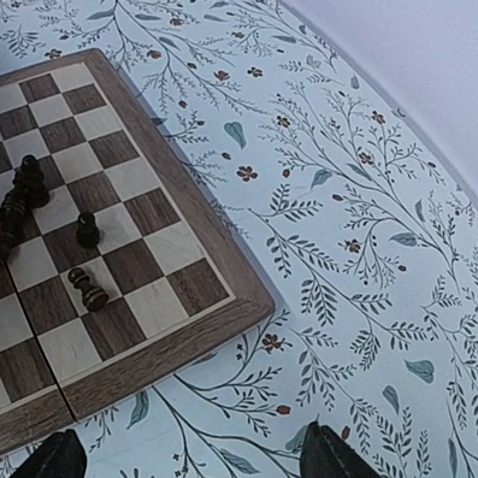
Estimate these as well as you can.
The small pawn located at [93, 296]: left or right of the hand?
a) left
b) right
a
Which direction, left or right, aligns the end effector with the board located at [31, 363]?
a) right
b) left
b
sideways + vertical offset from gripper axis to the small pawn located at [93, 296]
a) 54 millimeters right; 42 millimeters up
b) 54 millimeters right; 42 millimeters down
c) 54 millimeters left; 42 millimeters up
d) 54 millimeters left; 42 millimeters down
d
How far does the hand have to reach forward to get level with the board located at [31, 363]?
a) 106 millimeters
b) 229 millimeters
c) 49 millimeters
a
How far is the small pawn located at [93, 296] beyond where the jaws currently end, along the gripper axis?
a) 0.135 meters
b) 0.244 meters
a
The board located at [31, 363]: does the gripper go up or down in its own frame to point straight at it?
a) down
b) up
a
